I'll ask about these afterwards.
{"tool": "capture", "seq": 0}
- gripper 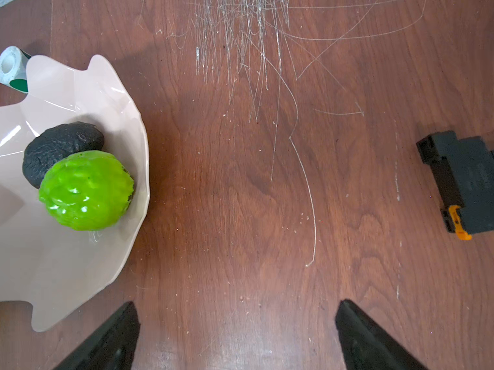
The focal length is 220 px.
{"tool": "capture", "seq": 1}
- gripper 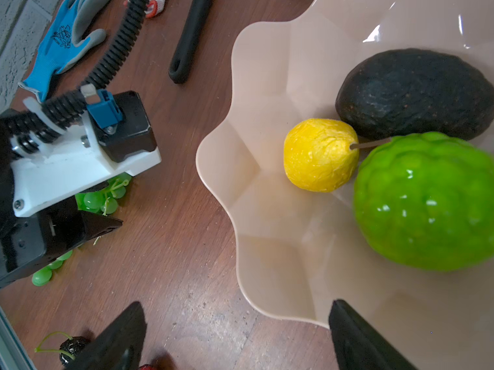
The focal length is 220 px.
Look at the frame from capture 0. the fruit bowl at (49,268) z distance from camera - 23.5 cm
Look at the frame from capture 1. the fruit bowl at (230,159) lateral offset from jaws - left: 0.3 cm
